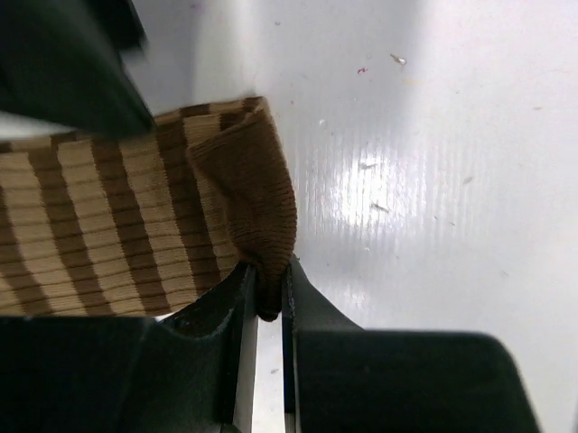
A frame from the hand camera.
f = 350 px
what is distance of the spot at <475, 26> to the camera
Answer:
134 mm.
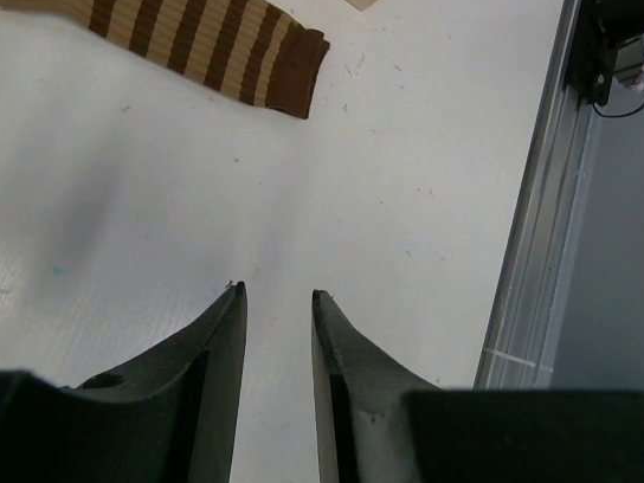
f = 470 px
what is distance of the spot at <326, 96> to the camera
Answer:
352 mm.
